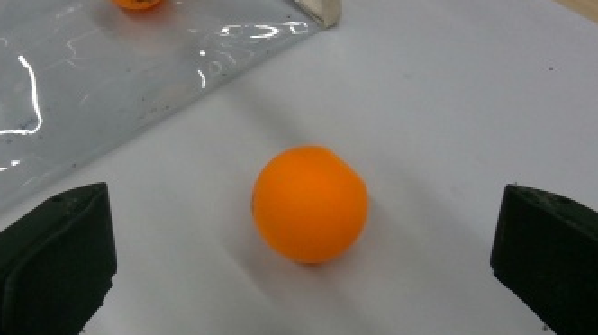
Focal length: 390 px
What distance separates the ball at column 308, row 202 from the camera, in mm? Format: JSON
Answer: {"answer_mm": 121}
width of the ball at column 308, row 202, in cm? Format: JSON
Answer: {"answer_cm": 3.8}
